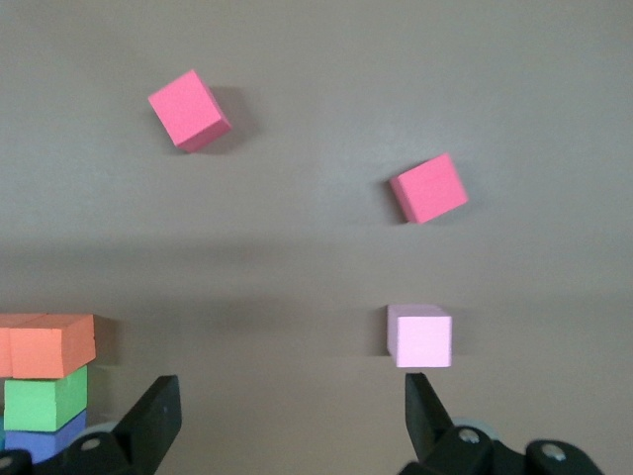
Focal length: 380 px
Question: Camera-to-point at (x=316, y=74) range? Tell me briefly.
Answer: 46.4 cm or so.

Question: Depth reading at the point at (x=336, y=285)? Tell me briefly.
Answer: Maybe 48.7 cm.

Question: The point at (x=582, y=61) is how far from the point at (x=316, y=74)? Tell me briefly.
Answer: They're about 32.4 cm apart.

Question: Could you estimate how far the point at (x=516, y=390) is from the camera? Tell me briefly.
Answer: I'd estimate 50.0 cm.

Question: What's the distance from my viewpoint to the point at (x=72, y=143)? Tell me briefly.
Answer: The depth is 47.3 cm.

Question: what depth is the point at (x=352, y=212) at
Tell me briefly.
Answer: Depth: 47.9 cm.

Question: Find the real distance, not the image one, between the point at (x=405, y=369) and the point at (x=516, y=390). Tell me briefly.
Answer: I'd say 15.2 cm.

